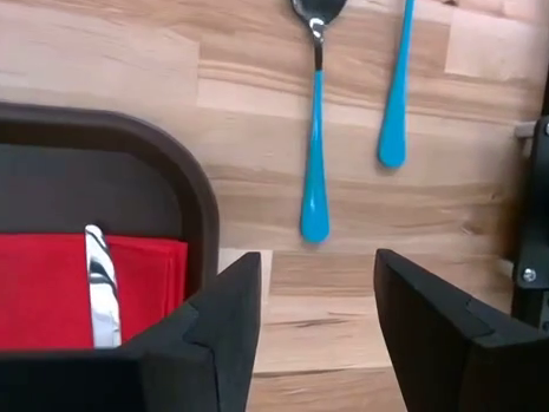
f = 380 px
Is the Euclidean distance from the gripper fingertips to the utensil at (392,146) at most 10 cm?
No

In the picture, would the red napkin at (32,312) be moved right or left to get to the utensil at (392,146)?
Right

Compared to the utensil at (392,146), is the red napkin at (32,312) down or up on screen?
Down

